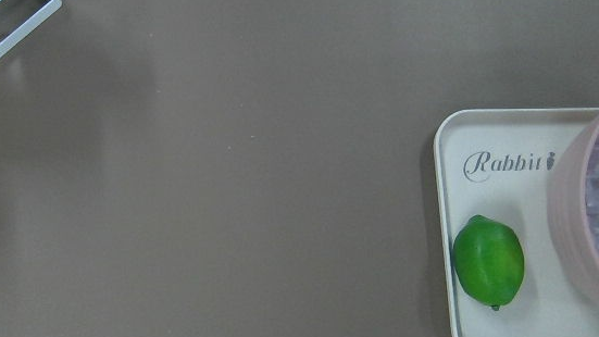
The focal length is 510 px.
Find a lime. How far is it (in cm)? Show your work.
Location: (488, 259)
Endpoints: (472, 297), (505, 225)
Size in pixels = sqrt((505 - 472)**2 + (297 - 225)**2) = 79 px
True size ~ 6.2 cm
Depth = focal length * true size / size in pixels = 510 * 6.2 / 79 = 40.0 cm
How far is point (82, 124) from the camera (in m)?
0.425
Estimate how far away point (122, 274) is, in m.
0.407
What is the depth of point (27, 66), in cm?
42.9
